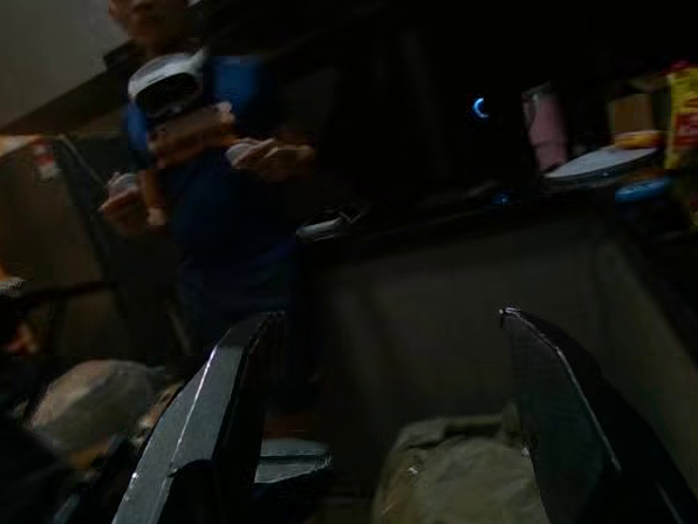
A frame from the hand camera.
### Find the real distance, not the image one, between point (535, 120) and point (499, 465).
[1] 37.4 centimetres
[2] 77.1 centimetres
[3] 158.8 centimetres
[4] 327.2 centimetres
2

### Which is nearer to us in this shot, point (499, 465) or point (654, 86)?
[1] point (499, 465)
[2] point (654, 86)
1

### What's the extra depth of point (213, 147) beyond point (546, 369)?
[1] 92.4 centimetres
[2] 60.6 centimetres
1

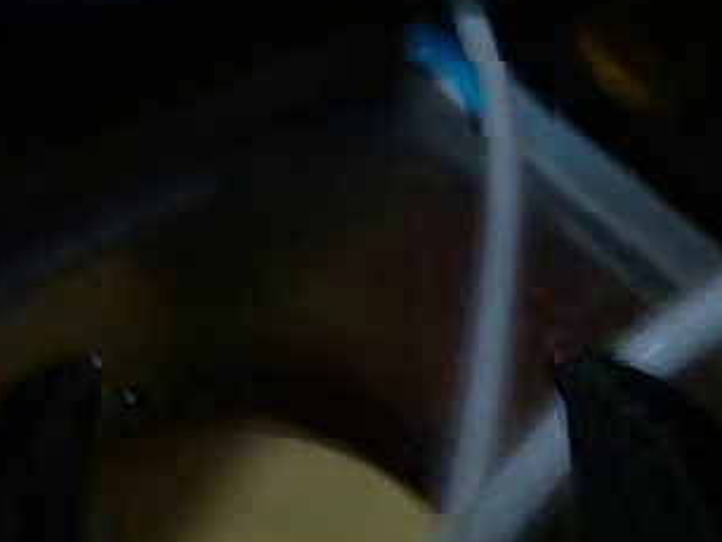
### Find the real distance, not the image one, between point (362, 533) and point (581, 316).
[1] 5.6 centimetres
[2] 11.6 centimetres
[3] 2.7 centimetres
2

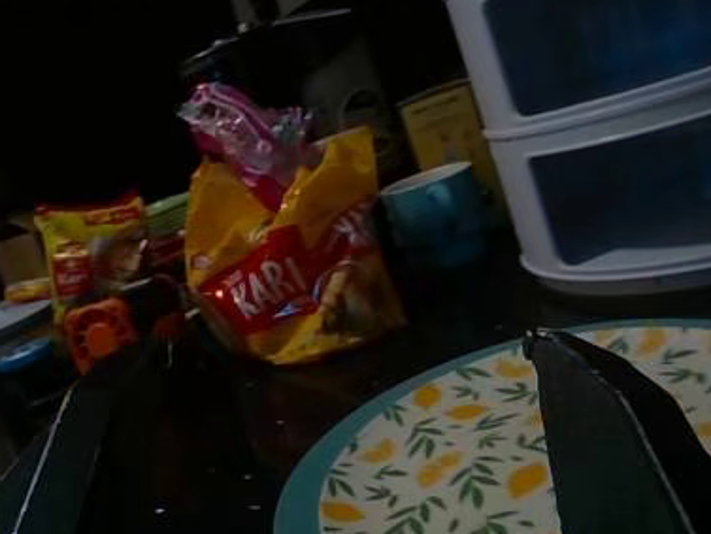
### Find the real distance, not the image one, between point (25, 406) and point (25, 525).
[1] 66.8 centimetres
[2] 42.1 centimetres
1

